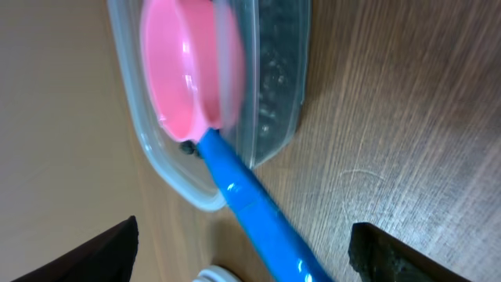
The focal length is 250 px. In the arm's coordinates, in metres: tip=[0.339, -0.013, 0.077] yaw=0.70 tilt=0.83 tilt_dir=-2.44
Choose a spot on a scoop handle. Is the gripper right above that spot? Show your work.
Scoop handle: at (286, 254)
Going straight down, the gripper lands at: (249, 232)
Offset right in the image ≈ 0.018 m
Offset up in the image ≈ 0.004 m
Image right, in the arm's axes = (cos(yaw), sin(yaw)) = (cos(0.70), sin(0.70)) = (0.765, 0.644)
Image up, in the arm's axes = (-sin(yaw), cos(yaw)) = (-0.644, 0.765)
Move = offset right * image right + offset up * image up = 0.018 * (0.765, 0.644) + 0.004 * (-0.644, 0.765) = (0.011, 0.015) m
Goal = tip + move = (0.339, -0.013) + (0.011, 0.015) = (0.350, 0.002) m
Length of the move = sqrt(0.011^2 + 0.015^2) = 0.019 m
Lined up (within 0.02 m)? 0.019 < 0.02, so yes
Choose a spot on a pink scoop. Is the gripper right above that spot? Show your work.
Pink scoop: at (176, 59)
Going straight down, the gripper lands at: (249, 232)
Offset right in the image ≈ -0.094 m
Offset up in the image ≈ 0.052 m
Image right, in the arm's axes = (cos(yaw), sin(yaw)) = (cos(0.70), sin(0.70)) = (0.765, 0.644)
Image up, in the arm's axes = (-sin(yaw), cos(yaw)) = (-0.644, 0.765)
Move = offset right * image right + offset up * image up = -0.094 * (0.765, 0.644) + 0.052 * (-0.644, 0.765) = (-0.105, -0.021) m
Goal = tip + move = (0.339, -0.013) + (-0.105, -0.021) = (0.234, -0.034) m
Length of the move = sqrt((-0.105)^2 + (-0.021)^2) = 0.107 m
Lined up (within 0.02 m)? 0.107 >= 0.02, so no
